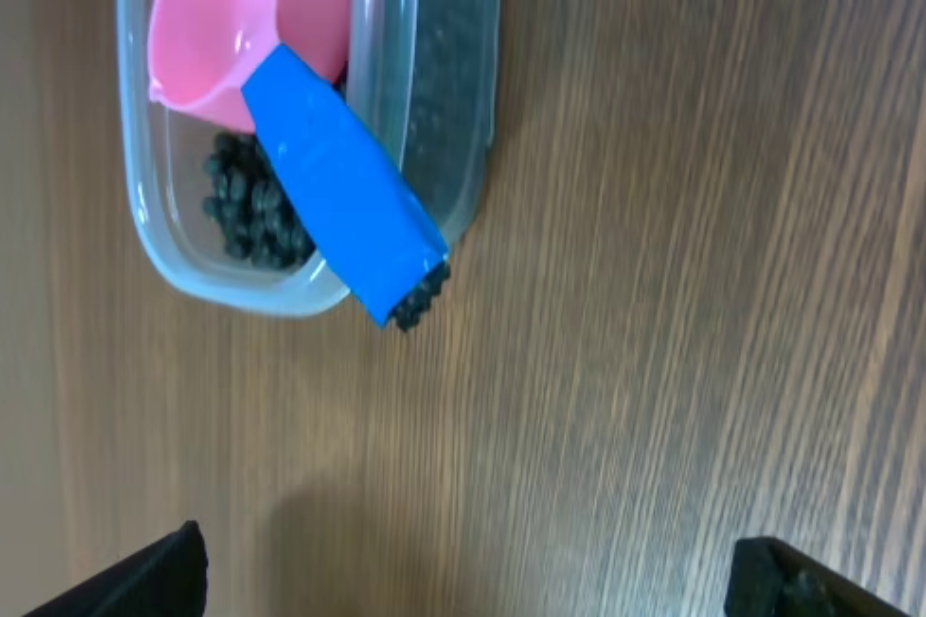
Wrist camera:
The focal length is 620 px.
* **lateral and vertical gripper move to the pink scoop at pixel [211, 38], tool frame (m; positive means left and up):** +0.082, +0.078
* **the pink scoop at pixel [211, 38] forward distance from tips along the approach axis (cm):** 13.5
